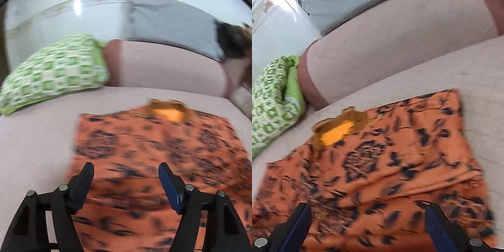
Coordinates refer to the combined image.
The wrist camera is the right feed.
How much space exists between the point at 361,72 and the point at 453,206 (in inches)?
19.97

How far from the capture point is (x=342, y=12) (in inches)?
23.59

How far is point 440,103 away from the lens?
27.8 cm

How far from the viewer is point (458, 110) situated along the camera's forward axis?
0.25 metres

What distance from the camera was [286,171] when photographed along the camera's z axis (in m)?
0.37

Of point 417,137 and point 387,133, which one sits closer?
point 417,137

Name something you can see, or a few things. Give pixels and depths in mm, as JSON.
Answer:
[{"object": "orange garment", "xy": [372, 183], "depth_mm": 226}, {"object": "green checked cushion", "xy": [264, 123], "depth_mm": 570}]

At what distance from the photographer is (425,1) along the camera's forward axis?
1.541 feet

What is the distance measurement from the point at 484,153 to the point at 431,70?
0.984ft

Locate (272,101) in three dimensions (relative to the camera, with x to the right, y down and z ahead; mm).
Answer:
(-359, -96, 565)

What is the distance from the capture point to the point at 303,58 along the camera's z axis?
0.65m

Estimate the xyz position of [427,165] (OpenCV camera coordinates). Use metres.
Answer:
(0.057, 0.043, 0.202)

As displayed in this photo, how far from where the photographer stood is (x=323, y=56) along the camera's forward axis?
598 millimetres

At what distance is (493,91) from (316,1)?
27.30 inches

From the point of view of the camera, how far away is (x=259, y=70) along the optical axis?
0.93 metres

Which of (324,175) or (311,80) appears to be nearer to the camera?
(324,175)

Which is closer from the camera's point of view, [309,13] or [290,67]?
[309,13]

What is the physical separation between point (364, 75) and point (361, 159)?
0.37 meters
